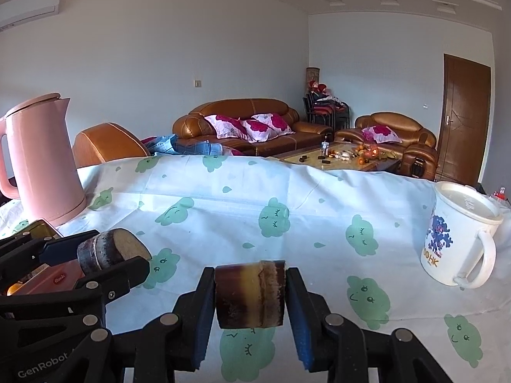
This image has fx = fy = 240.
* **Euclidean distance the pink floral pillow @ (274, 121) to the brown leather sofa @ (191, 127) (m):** 1.116
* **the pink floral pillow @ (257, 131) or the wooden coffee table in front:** wooden coffee table
